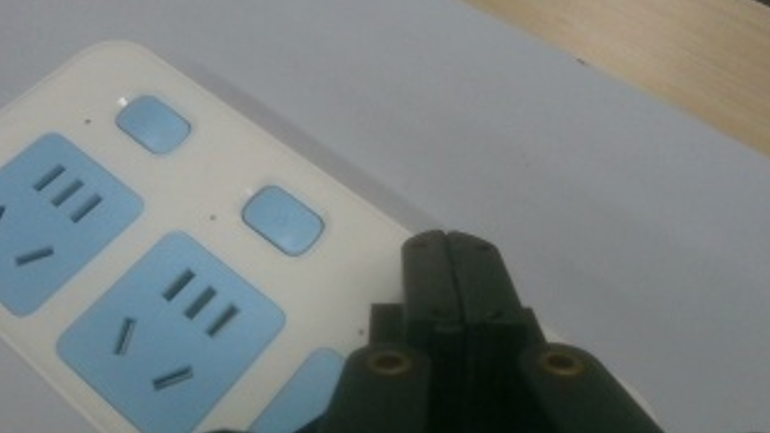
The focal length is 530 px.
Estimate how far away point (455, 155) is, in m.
0.165
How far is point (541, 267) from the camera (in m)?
0.151
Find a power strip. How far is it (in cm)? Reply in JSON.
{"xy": [169, 260], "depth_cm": 11.5}
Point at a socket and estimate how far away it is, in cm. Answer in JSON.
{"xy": [169, 336], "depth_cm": 10.8}
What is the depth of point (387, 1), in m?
0.191
